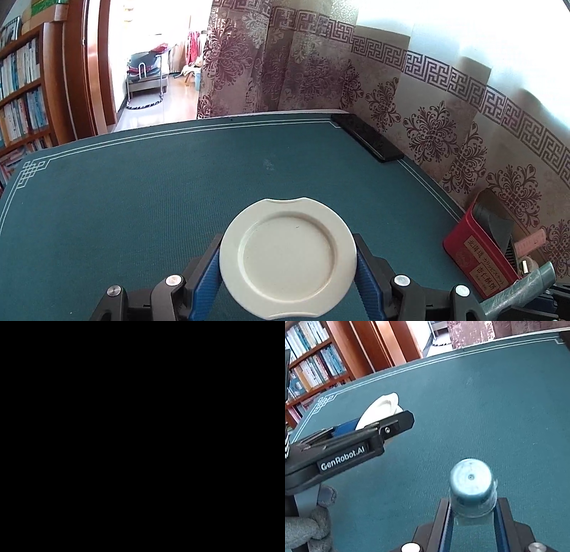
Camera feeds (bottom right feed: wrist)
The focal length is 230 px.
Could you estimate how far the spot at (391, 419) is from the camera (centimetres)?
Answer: 21.0 centimetres
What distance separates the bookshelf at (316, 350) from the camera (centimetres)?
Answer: 125.2 centimetres
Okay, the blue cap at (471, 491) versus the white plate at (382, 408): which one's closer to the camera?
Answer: the blue cap
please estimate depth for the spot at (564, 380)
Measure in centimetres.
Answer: 29.9 centimetres
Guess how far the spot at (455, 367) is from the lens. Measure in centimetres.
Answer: 44.6 centimetres
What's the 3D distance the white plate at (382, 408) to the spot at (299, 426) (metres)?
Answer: 0.450 metres
